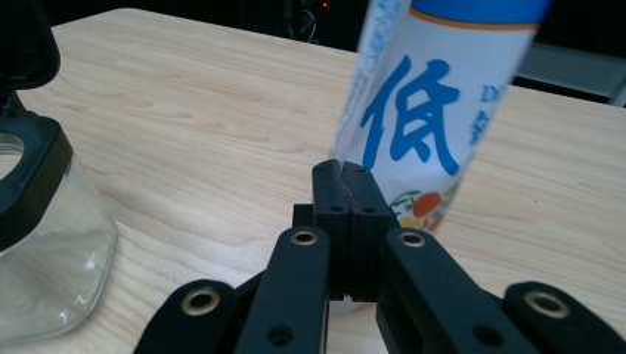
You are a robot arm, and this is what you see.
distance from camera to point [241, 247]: 19.9 cm.
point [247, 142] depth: 28.0 cm.
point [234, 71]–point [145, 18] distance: 26.2 cm.
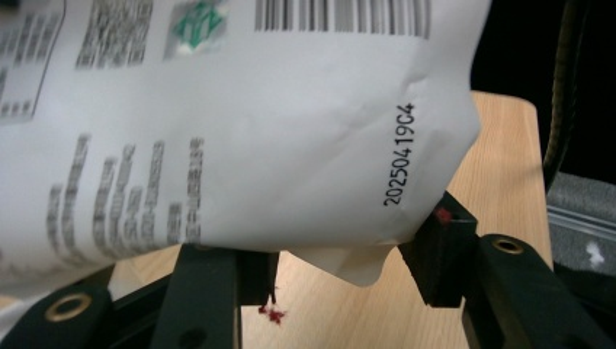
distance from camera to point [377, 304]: 17.0 cm.
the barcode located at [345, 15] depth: 6.6 cm.
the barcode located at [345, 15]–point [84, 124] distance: 6.5 cm.
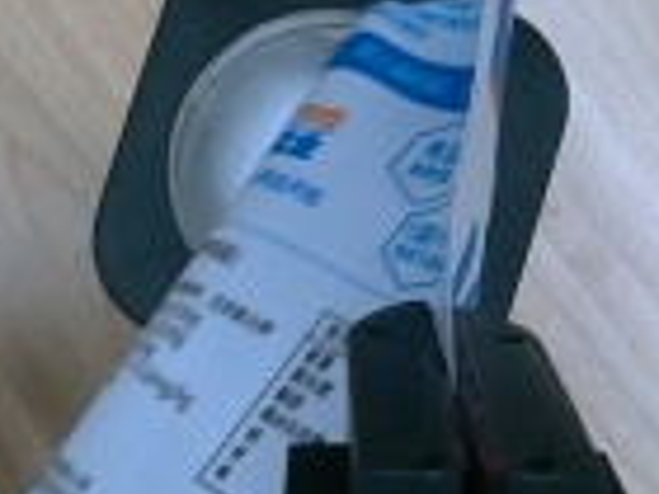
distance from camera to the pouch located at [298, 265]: 12.8 cm.
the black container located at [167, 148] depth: 17.9 cm.
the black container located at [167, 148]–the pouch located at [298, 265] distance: 5.9 cm.
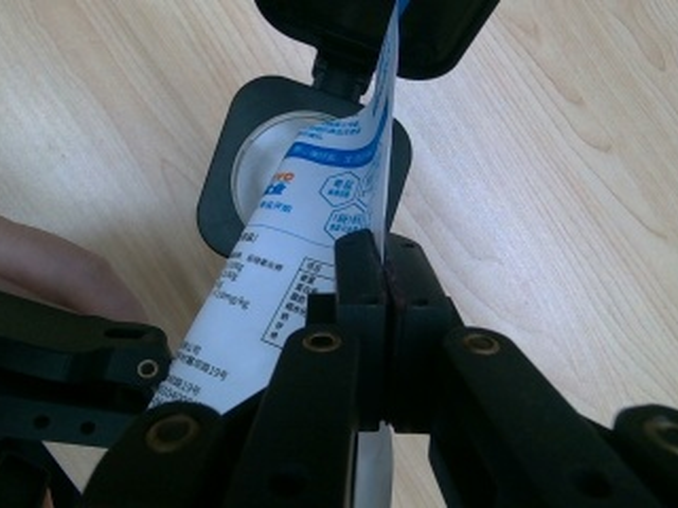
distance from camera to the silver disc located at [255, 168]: 17.8 cm.
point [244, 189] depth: 17.8 cm.
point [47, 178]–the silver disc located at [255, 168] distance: 14.0 cm.
